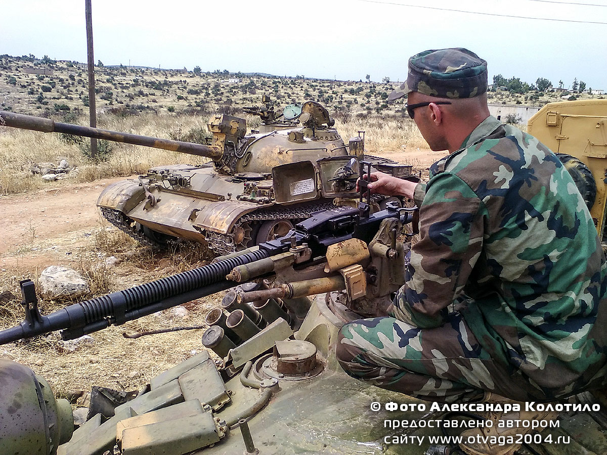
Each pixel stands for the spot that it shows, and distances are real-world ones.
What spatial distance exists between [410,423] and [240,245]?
4996 millimetres

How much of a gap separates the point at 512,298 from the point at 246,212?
17.3ft

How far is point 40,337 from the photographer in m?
5.34

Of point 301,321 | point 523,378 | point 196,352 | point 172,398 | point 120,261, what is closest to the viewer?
point 523,378

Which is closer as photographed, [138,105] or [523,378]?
[523,378]

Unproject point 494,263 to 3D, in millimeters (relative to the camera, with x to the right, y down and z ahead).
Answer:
(731, 138, 1998)

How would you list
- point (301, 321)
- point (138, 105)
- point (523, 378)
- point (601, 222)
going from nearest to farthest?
point (523, 378) → point (301, 321) → point (601, 222) → point (138, 105)

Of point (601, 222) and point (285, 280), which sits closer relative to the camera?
point (285, 280)

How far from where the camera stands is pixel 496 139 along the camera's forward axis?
6.63 feet

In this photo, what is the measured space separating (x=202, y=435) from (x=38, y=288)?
4.82m

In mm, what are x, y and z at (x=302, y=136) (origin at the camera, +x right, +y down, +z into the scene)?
(-13, -1526, 8727)

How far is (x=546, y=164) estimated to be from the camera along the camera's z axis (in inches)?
78.9

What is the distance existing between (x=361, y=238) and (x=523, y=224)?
1277 mm

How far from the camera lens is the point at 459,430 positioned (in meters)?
2.33

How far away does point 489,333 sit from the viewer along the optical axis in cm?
206

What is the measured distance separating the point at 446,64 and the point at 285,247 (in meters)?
1.27

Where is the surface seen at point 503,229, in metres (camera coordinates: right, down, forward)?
(0.74, 0.01, 1.93)

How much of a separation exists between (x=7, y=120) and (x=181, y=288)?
12.5ft

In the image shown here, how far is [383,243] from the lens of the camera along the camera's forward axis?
3057 mm

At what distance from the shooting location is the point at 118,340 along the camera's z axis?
5.50 meters

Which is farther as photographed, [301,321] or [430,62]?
[301,321]

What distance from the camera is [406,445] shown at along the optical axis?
227 centimetres

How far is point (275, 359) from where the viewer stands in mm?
2910
